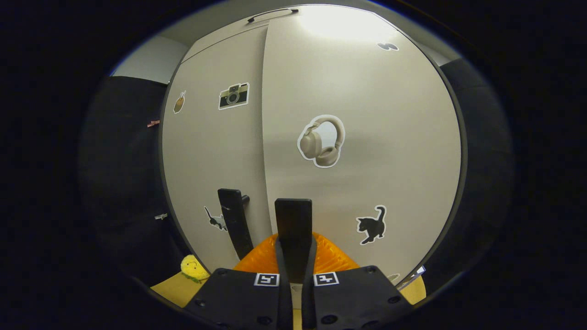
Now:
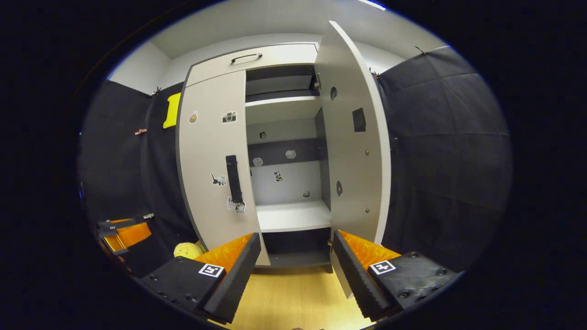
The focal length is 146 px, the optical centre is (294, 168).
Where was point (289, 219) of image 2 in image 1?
hidden
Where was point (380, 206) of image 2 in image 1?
moved
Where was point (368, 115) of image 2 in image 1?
moved
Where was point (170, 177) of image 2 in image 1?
hidden
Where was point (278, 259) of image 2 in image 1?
hidden
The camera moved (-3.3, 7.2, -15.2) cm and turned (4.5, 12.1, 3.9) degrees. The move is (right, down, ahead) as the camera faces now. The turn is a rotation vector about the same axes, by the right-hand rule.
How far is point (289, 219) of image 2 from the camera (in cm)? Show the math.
Match in image 1: hidden, so can't triangulate
Depth ≈ 51.5 cm
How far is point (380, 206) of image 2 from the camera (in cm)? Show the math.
Match in image 1: it moved, so can't triangulate
Depth ≈ 16.2 cm
